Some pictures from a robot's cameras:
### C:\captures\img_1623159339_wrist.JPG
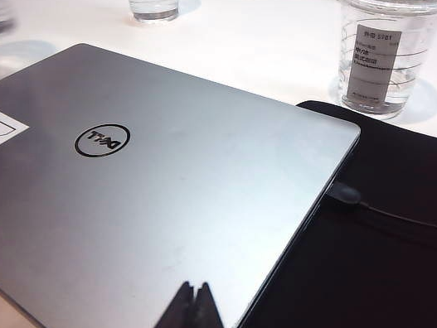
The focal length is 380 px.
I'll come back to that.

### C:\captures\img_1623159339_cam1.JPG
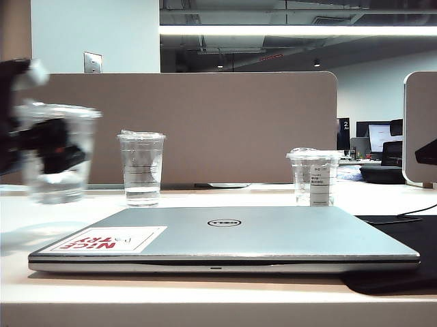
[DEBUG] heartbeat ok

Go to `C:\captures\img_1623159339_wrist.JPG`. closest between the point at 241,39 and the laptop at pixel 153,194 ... The laptop at pixel 153,194
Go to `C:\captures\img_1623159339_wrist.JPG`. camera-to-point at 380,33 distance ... 26.8cm
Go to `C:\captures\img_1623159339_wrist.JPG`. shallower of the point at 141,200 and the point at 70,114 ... The point at 141,200
